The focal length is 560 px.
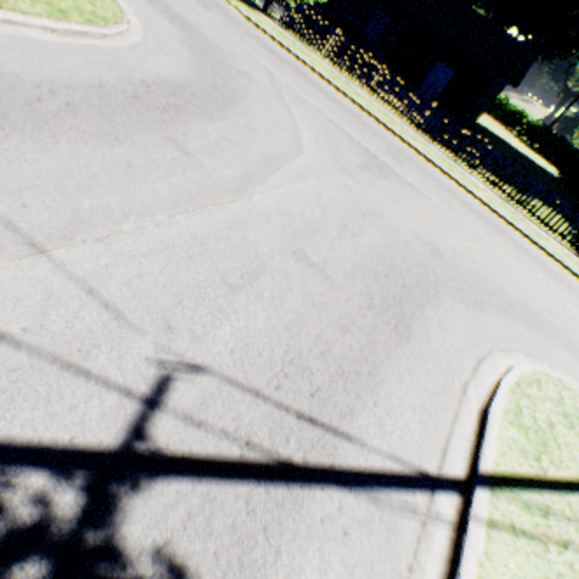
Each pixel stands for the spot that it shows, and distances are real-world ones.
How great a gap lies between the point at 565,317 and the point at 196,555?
12169 millimetres

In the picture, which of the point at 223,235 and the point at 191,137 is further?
the point at 191,137

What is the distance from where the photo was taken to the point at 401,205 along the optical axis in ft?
41.9

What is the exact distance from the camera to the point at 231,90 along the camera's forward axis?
11909 mm

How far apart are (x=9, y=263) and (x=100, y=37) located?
22.5ft

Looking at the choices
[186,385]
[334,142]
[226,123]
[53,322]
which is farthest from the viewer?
[334,142]

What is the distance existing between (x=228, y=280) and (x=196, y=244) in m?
0.61

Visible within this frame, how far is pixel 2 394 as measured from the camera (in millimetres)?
3691

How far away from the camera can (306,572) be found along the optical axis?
4.18m

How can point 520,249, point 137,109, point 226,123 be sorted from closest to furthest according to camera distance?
point 137,109, point 226,123, point 520,249

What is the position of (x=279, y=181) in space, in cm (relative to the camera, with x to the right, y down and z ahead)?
(-20, -189, 948)

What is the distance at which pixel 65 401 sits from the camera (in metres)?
3.94

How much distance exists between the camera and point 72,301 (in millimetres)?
4655

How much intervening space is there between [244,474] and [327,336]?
2548 mm

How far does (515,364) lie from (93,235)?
23.3 ft

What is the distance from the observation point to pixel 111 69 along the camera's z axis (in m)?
8.92

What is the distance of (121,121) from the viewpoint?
7692 millimetres

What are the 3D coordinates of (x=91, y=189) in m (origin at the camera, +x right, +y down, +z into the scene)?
(-2.20, -1.12, 6.02)

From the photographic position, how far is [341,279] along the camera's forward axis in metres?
8.10

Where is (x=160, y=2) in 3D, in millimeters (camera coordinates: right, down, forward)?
(-3501, -7766, 14288)

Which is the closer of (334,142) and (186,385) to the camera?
(186,385)

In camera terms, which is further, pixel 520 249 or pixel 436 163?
pixel 436 163

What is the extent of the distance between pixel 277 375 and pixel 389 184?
904 cm
